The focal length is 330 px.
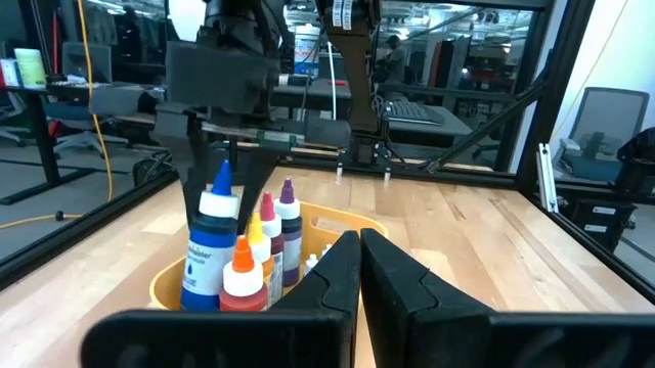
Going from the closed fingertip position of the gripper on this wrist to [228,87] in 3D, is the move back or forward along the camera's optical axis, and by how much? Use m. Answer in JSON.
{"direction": "forward", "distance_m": 0.077}

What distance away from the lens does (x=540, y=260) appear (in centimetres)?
46.9

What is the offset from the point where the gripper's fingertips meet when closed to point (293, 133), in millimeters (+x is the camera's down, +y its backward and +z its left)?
(-60, -142, 38)

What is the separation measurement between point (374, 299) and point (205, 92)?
6.13 inches

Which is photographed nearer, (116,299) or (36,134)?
(116,299)

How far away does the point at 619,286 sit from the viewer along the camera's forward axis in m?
0.422

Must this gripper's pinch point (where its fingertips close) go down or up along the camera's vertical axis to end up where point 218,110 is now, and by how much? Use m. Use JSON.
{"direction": "up", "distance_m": 0.075}

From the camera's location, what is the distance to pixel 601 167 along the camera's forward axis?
2522 mm

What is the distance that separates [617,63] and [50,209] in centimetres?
429.3

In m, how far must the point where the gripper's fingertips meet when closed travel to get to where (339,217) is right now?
0.266

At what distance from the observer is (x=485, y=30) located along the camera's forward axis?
2.956 m

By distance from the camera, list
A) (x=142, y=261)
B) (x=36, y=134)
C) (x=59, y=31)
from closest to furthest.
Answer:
(x=142, y=261), (x=36, y=134), (x=59, y=31)

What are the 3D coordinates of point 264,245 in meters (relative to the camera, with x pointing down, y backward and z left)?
(0.045, -0.260, 0.052)

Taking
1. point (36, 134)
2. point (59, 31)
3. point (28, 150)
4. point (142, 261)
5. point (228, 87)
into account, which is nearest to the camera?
point (228, 87)

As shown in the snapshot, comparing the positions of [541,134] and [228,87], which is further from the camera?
[541,134]

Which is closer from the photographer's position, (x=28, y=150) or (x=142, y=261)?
(x=142, y=261)

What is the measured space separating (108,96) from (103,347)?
0.237m

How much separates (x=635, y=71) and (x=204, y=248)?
3.364 m

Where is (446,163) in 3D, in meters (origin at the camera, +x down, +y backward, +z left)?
(-0.058, -0.768, -0.269)

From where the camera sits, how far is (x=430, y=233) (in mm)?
519

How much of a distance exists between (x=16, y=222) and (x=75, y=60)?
1.256m

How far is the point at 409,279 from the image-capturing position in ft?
0.230

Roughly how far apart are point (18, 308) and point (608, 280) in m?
0.674

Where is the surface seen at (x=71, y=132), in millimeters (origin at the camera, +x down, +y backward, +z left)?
(-569, -3345, 2649)

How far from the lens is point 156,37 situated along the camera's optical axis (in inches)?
130.98

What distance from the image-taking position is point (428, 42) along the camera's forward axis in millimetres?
3055

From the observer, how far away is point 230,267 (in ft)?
0.751
